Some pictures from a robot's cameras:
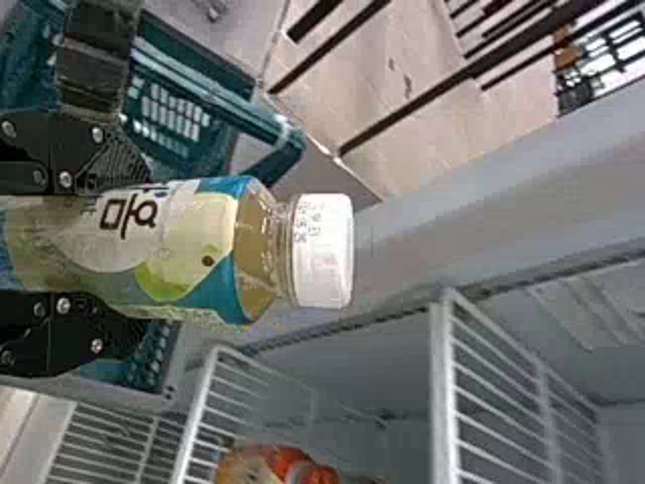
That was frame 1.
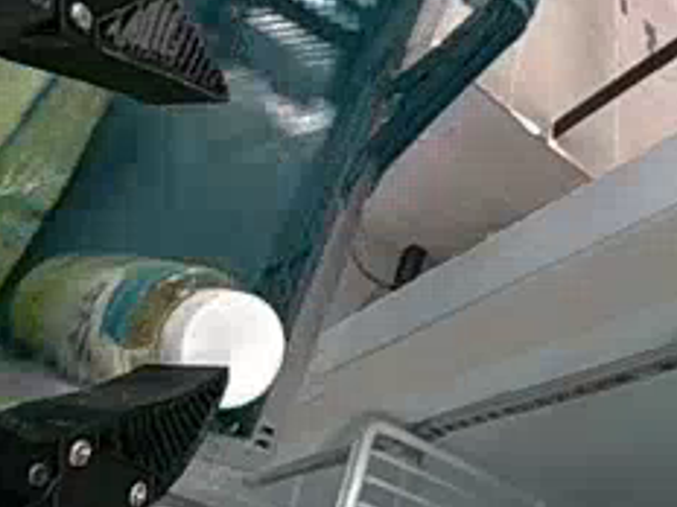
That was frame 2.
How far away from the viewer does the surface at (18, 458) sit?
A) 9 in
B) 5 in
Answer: B) 5 in
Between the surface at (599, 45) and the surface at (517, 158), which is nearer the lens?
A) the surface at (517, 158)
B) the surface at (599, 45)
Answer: A) the surface at (517, 158)
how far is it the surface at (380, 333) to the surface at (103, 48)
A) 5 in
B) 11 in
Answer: B) 11 in
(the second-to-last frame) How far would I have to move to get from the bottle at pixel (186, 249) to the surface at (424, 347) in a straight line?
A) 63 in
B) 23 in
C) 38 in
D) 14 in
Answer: D) 14 in
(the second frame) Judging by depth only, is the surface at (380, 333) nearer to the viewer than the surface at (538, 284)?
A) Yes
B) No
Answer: B) No
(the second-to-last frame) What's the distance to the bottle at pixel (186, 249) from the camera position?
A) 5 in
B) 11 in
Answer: A) 5 in
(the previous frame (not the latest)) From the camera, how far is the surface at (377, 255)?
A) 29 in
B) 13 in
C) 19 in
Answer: B) 13 in
